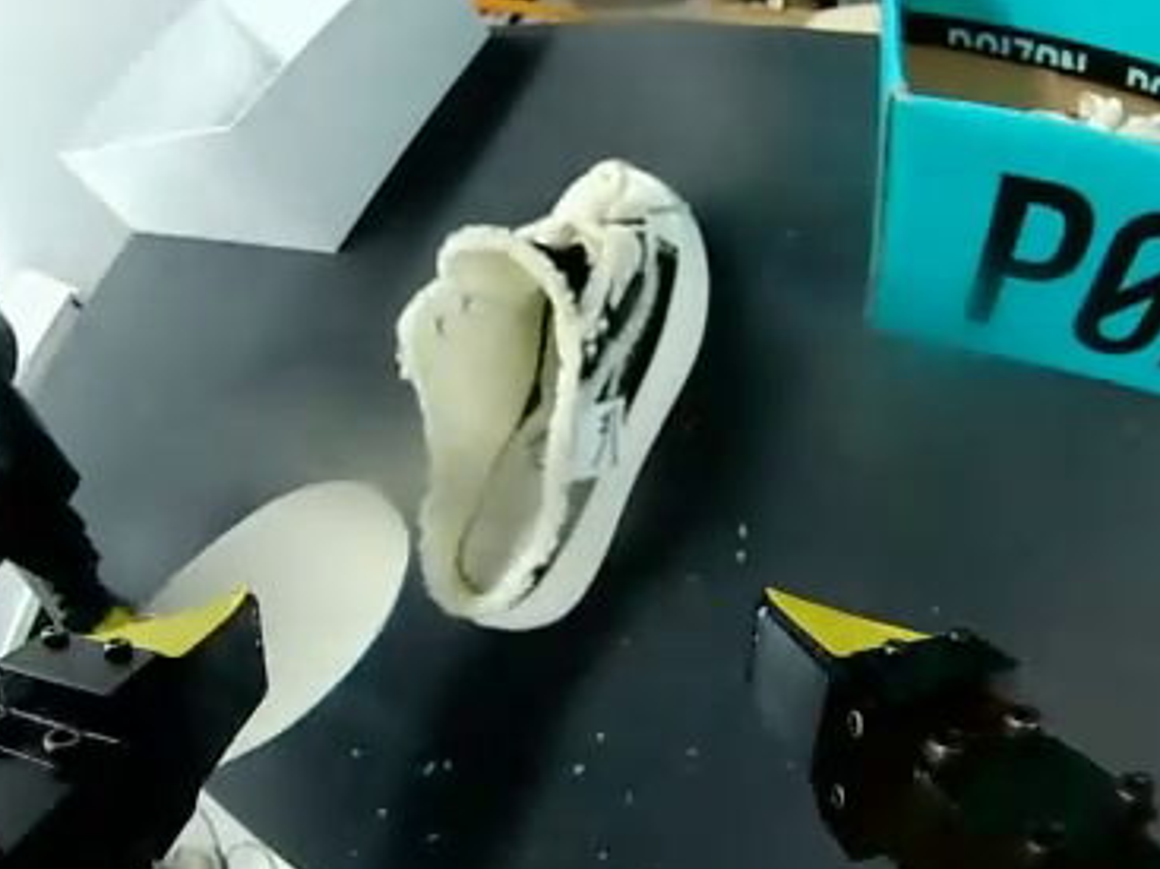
The width across the shoe works out to 0.132m.
Comparing the white block located at 273,109 with the shoe, the object at greater depth is the white block.
